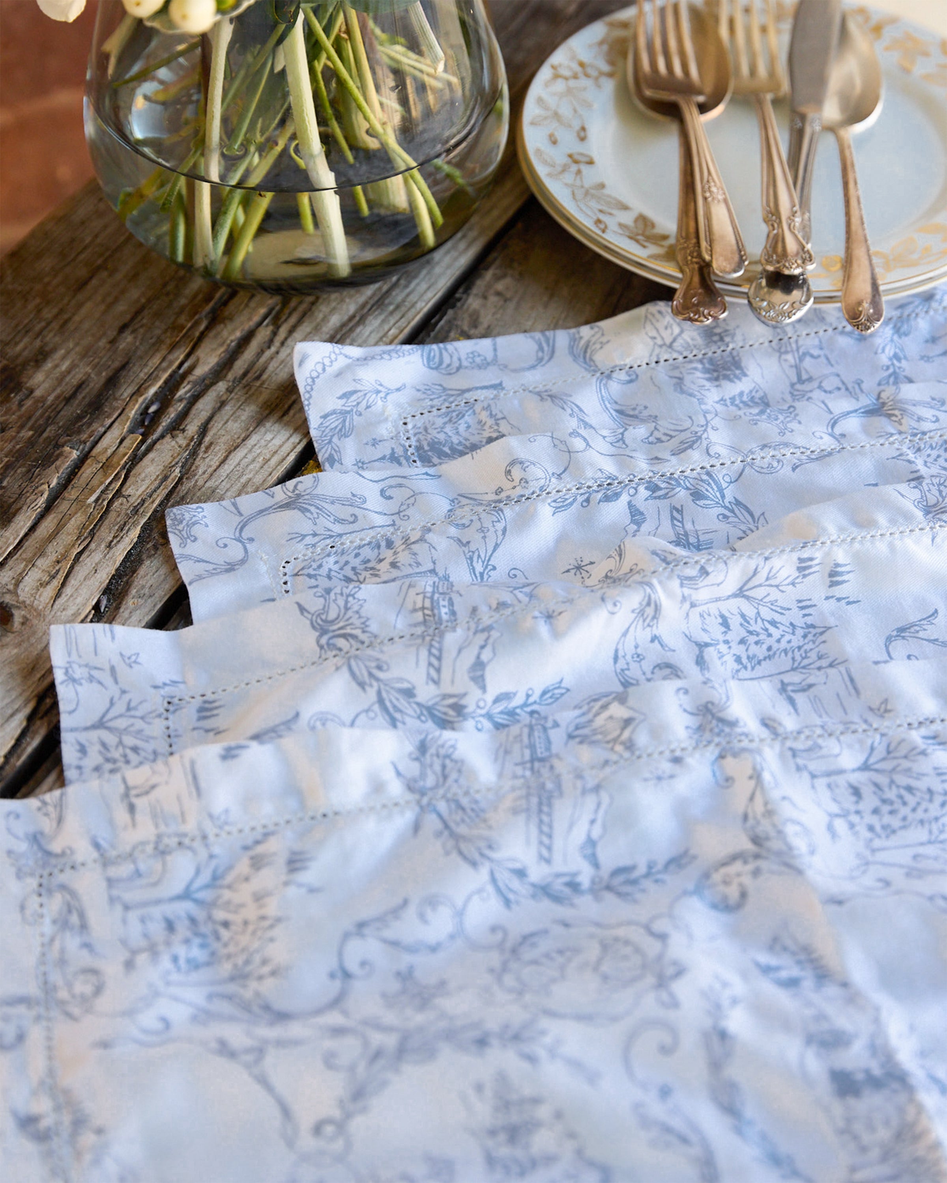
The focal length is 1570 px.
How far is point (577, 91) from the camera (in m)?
0.69
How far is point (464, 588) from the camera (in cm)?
54.0
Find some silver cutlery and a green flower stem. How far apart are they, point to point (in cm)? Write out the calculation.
Silver cutlery: at (845, 120), depth: about 67.0 cm
Green flower stem: at (315, 154), depth: about 56.7 cm
Gap across the image: about 22.0 cm
Depth gap = 67.0 - 56.7 = 10.3 cm
Total distance = sqrt(gap across the image^2 + depth gap^2) = sqrt(22.0^2 + 10.3^2) = 24.3 cm
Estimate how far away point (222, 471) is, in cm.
59.2
